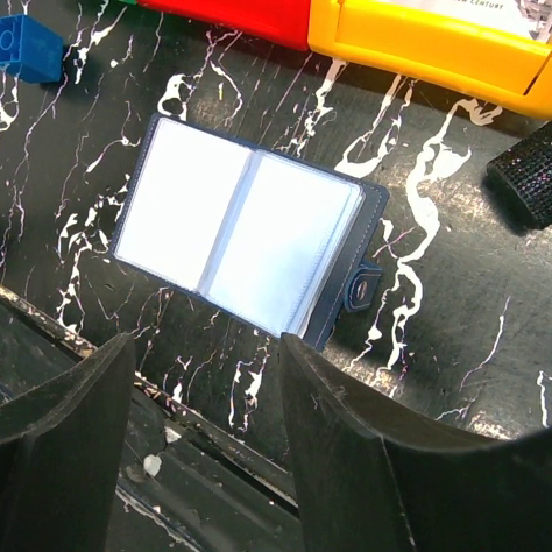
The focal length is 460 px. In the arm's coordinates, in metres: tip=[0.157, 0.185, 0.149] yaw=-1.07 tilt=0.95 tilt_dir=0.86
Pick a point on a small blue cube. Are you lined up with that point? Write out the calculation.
Small blue cube: at (27, 51)
Going straight down, the gripper lands at: (305, 318)
Gap right in the image ~ -0.185 m
Gap up in the image ~ 0.180 m
Image right, in the arm's axes = (cos(yaw), sin(yaw)) = (cos(-1.07), sin(-1.07)) = (0.480, -0.877)
Image up, in the arm's axes = (-sin(yaw), cos(yaw)) = (0.877, 0.480)
Move = gap right * image right + gap up * image up = -0.185 * (0.480, -0.877) + 0.180 * (0.877, 0.480) = (0.069, 0.249) m
Goal = tip + move = (0.157, 0.185) + (0.069, 0.249) = (0.226, 0.434) m
Length of the move = sqrt(0.069**2 + 0.249**2) = 0.258 m
Lined up (within 0.02 m)? 0.258 >= 0.02, so no
